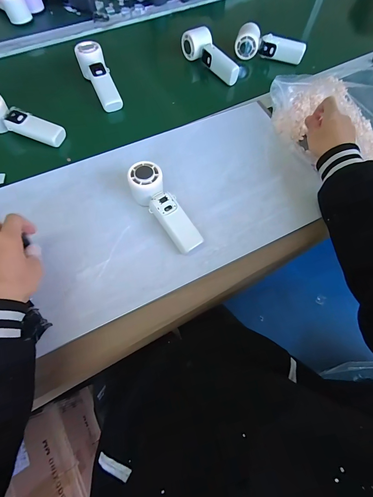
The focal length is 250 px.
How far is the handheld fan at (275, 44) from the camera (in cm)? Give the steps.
Endpoints: (236, 36), (300, 61)
Actual size ≈ 17.0 cm
Size in pixels = √((300 − 236)² + (61 − 36)²) = 69 px
Distance = focal length × actual size ÷ size in pixels = 250 × 17.0 ÷ 69 = 61.6 cm
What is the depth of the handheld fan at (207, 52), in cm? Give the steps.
Endpoints: (186, 30), (231, 86)
Actual size ≈ 17.0 cm
Size in pixels = √((231 − 186)² + (86 − 30)²) = 72 px
Distance = focal length × actual size ÷ size in pixels = 250 × 17.0 ÷ 72 = 59.0 cm
